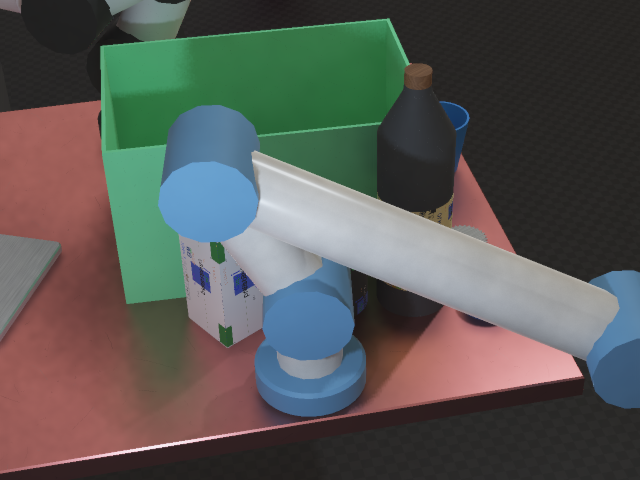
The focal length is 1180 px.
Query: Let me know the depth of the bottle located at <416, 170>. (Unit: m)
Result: Close to 1.29 m.
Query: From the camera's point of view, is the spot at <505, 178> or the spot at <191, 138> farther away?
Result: That's the spot at <505, 178>.
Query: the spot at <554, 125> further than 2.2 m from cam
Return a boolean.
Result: true
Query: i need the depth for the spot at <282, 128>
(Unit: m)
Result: Maybe 1.63 m.
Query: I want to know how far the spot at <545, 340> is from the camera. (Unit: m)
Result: 1.16 m.
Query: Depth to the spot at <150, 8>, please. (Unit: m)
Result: Approximately 1.59 m.
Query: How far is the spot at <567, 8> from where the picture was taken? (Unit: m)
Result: 3.53 m from the camera.
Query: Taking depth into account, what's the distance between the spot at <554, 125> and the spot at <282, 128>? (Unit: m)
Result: Close to 1.53 m.
